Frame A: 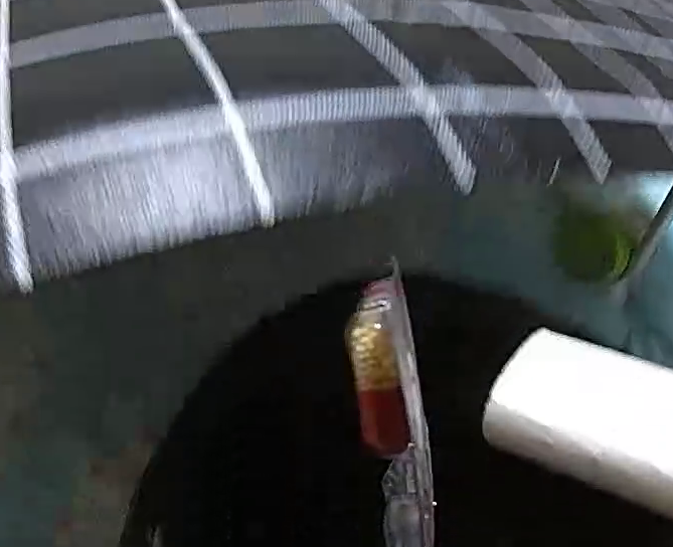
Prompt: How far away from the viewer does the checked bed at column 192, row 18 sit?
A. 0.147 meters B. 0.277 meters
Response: A

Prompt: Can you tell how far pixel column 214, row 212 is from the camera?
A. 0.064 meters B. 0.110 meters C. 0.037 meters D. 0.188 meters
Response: B

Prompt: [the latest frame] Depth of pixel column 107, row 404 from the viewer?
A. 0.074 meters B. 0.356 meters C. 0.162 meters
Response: B

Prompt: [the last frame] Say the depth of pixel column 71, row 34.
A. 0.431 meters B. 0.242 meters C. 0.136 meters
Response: C

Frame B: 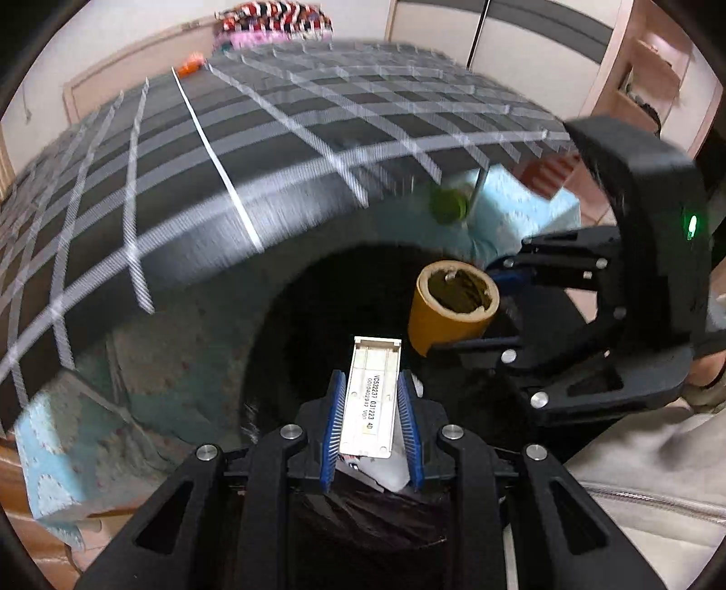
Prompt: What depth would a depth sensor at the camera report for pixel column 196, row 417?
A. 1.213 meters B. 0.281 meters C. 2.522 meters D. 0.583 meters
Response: B

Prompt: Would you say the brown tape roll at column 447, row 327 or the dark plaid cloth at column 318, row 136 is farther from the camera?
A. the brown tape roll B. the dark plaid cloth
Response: A

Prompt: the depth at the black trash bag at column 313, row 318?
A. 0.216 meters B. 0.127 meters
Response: A

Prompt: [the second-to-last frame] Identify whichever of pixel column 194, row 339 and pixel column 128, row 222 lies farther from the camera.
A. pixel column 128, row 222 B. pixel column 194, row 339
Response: B

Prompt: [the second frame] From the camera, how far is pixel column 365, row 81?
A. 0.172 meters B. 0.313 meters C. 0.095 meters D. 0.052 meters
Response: A

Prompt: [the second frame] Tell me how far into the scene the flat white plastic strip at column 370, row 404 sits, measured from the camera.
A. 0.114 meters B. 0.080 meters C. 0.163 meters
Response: A

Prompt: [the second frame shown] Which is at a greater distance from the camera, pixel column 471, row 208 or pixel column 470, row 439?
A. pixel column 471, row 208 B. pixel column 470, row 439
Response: A

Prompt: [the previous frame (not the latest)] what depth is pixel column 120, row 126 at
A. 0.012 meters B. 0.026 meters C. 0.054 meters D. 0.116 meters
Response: D

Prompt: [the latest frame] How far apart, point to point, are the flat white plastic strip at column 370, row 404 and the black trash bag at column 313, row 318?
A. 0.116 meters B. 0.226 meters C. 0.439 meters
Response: A

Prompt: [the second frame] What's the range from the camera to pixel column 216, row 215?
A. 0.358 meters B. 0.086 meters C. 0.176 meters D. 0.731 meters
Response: B

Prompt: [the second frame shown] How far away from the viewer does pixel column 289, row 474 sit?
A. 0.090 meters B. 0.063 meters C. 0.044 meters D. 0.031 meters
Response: B

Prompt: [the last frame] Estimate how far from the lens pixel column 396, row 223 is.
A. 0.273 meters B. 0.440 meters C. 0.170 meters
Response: B

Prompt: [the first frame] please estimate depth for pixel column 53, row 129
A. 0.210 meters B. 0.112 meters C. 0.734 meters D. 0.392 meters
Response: B

